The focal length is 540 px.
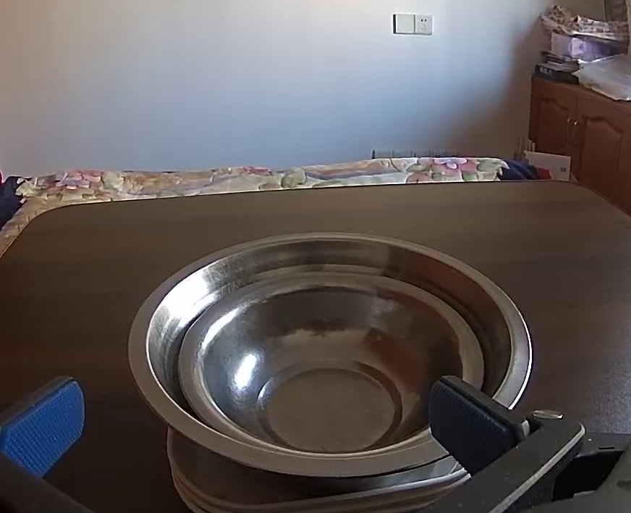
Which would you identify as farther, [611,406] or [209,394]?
[611,406]

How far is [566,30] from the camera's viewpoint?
6.358ft

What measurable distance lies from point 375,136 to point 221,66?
28.55 inches

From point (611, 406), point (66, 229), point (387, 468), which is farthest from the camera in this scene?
point (66, 229)

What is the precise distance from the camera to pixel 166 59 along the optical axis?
205.8 centimetres

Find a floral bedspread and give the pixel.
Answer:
(255, 177)

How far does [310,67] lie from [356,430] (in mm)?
2090

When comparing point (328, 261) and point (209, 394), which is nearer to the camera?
point (209, 394)

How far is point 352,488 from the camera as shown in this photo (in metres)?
0.176

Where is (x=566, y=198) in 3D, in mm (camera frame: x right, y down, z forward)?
(301, -69, 594)

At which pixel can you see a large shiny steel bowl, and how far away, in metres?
(501,326), 0.223 metres

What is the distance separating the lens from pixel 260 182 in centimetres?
147.2

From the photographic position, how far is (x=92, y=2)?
6.281 ft

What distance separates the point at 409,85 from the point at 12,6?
1758 millimetres

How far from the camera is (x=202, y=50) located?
2.066 metres

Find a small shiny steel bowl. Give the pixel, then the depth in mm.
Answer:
[320,377], 274 mm

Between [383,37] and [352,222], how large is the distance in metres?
1.841

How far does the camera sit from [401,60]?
2170 mm

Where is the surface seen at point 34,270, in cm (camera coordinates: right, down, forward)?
(-25.1, 1.3, 43.8)

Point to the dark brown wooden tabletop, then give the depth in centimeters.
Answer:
[581,246], 47.7 centimeters

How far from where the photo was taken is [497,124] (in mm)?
2326
